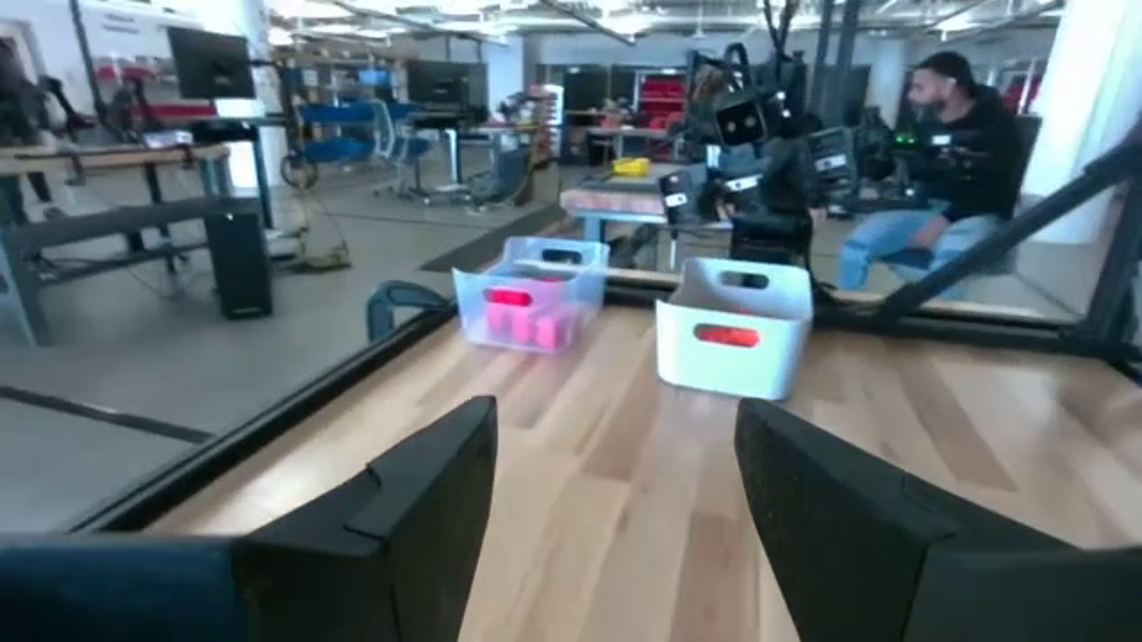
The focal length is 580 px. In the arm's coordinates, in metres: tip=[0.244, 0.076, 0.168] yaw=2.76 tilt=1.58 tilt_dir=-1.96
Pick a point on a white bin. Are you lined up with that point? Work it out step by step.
White bin: pixel (736, 329)
Going straight down, the gripper lands: below the picture
Offset right in the picture ~ 0.134 m
Offset up in the picture ~ 0.387 m
Picture right, in the arm's axes = (cos(yaw), sin(yaw)) = (cos(2.76), sin(2.76)) = (-0.928, 0.372)
Picture up, in the arm's axes = (-sin(yaw), cos(yaw)) = (-0.372, -0.928)
Move = offset right * picture right + offset up * picture up = 0.134 * (-0.928, 0.372) + 0.387 * (-0.372, -0.928) = (-0.268, -0.309) m
New position = tip + move = (0.244, 0.076) + (-0.268, -0.309) = (-0.024, -0.233) m
Distance to move = sqrt((-0.268)**2 + (-0.309)**2) = 0.409 m
Lined up (within 0.02 m)? 0.409 >= 0.02, so no
